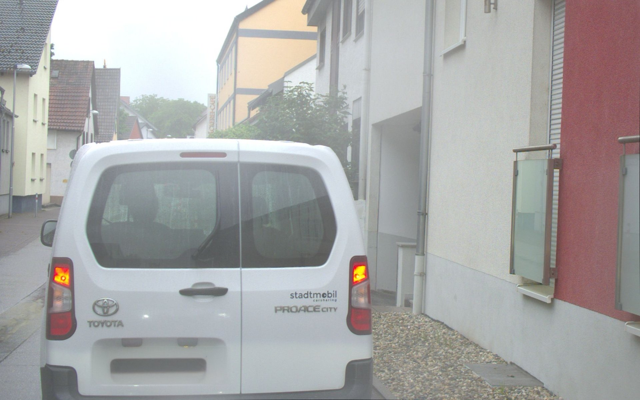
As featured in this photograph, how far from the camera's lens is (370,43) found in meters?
21.6

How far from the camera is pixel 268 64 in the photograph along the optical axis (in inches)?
2136

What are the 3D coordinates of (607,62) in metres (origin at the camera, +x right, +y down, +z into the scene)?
(1.95, -0.89, 7.68)

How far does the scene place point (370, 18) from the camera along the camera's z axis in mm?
22379

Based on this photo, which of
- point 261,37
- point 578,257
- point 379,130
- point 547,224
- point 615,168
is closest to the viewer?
point 615,168

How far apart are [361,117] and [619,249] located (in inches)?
610

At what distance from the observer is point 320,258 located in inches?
230

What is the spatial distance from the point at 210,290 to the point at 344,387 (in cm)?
85

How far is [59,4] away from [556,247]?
174ft

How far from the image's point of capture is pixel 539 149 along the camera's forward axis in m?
9.40

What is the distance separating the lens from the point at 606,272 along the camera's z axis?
7.55 metres

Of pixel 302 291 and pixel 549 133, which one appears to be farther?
pixel 549 133

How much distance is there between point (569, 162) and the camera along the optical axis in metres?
8.39

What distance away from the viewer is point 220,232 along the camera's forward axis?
5773 mm

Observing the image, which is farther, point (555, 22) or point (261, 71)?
point (261, 71)

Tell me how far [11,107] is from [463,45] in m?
35.7

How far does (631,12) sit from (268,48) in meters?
47.5

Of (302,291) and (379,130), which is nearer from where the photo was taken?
(302,291)

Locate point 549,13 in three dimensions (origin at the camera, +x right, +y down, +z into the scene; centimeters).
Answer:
(190, -149, 939)

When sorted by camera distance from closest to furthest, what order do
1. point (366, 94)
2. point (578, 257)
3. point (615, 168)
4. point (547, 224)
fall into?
point (615, 168) → point (578, 257) → point (547, 224) → point (366, 94)

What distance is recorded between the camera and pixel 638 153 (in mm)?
7037

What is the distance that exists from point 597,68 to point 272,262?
10.5ft

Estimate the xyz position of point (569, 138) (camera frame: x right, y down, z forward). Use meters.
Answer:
(1.87, -0.42, 8.49)
